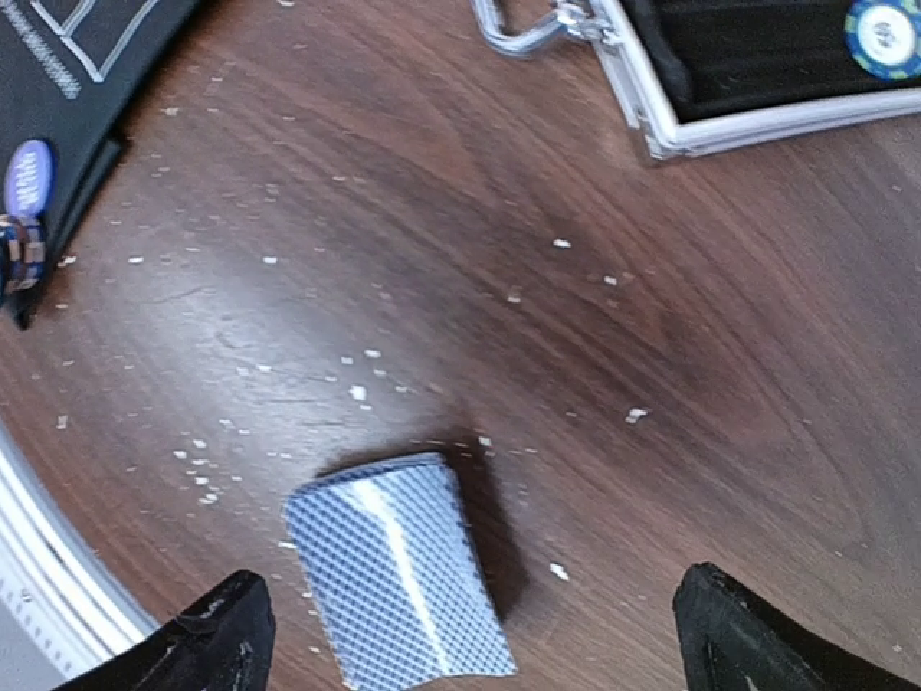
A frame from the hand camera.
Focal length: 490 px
Q: tell me up or down in the wrist image to point at the open metal case at pixel x=749, y=87
A: Head up to aim at the open metal case at pixel x=749, y=87.
Q: Which side of the fingers is the grey-blue card deck at pixel x=396, y=583 on, and how far over?
A: Probably 0.025 m to the left.
Q: How far do the fingertips need to slide left or right to match up with the open metal case at pixel x=749, y=87?
A: It comes to 0.096 m to the right.
Q: Determine the axial distance between the fingertips and the open metal case at pixel x=749, y=87.
A: 0.095 m from the fingertips.
Q: Ignoring left-right and up-down, how far ahead of the fingers along the approach axis is the grey-blue card deck at pixel x=396, y=583?
A: Around 0.041 m forward.
